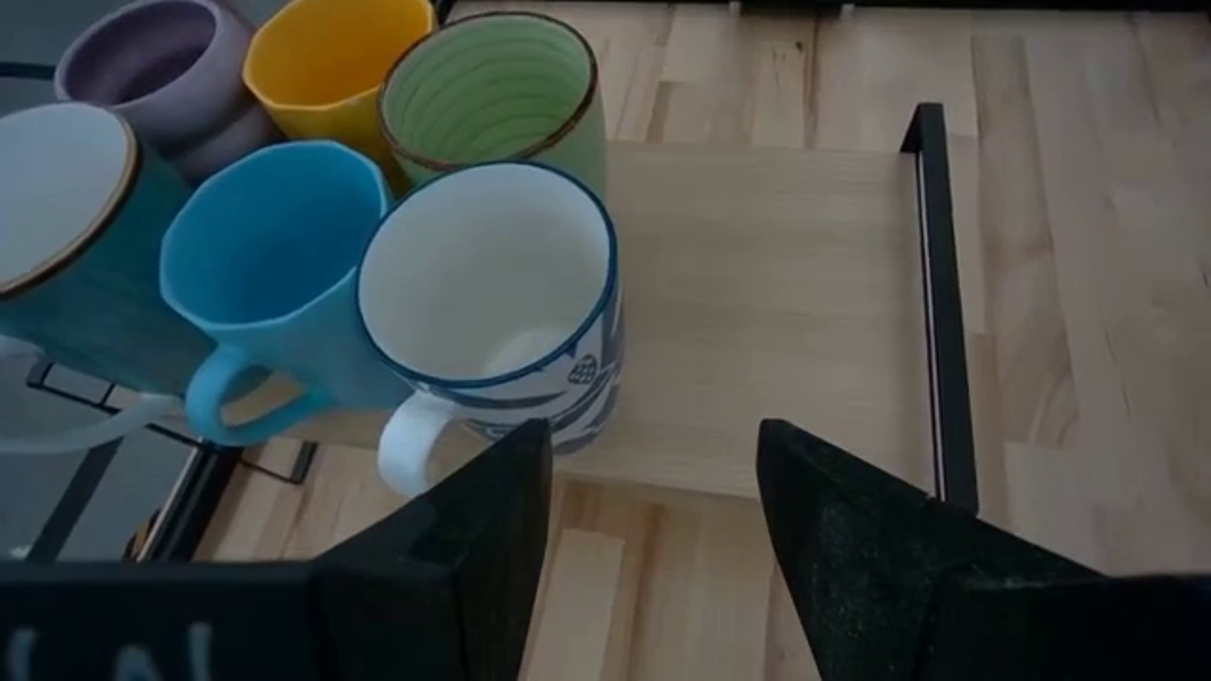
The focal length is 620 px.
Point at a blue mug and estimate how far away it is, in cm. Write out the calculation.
Location: (271, 229)
Edge pixels: (256, 151), (312, 414)
Apparent span = sqrt((312 - 256)^2 + (414 - 151)^2) = 269 px
Actual span: about 10.8 cm
Distance from the camera = focal length * actual span / apparent span = 620 * 10.8 / 269 = 24.9 cm
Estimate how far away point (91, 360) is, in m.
0.241
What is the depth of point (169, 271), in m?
0.217
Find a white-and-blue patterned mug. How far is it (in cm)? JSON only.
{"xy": [489, 286], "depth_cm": 21.8}
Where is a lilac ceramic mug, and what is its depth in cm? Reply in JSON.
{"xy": [154, 63], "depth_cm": 28.4}
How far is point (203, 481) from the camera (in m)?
0.417
